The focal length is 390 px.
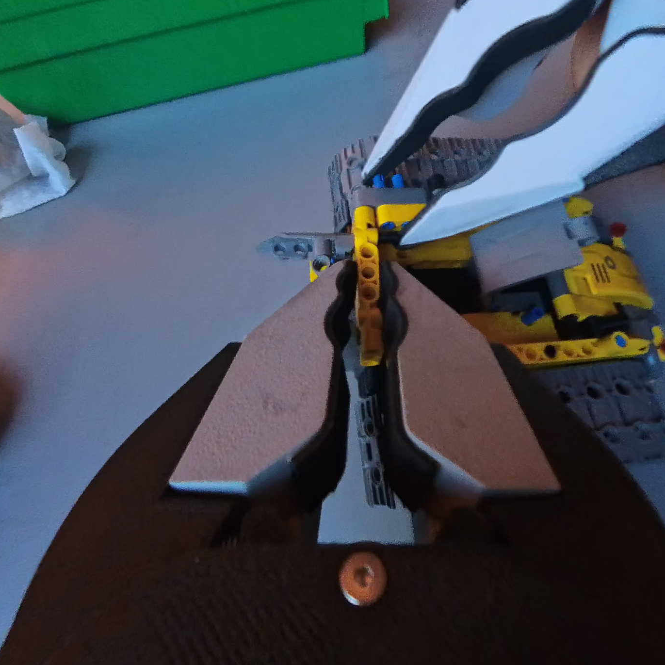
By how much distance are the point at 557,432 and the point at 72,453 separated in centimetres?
23.6

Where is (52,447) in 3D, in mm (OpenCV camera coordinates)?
(-145, 59, 226)

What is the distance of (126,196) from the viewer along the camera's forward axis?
28.5cm

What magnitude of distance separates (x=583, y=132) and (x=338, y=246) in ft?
0.288

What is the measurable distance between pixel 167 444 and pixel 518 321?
0.124 meters

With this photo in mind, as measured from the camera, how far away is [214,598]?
0.171 ft

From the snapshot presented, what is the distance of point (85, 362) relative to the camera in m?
0.242

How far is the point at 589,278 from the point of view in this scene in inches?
5.24

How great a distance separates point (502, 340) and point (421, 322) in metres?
0.058

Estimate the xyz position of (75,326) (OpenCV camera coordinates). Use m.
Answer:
(-0.152, -0.005, 0.252)

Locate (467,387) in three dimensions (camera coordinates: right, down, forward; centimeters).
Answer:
(2.9, 1.1, 8.2)

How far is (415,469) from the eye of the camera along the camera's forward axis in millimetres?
71

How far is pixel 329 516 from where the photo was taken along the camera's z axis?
0.624 feet

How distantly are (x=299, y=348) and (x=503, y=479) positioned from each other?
51mm

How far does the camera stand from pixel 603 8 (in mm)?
123

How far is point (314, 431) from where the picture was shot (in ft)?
0.248

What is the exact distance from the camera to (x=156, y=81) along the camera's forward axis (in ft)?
0.967

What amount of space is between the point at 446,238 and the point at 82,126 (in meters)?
0.321
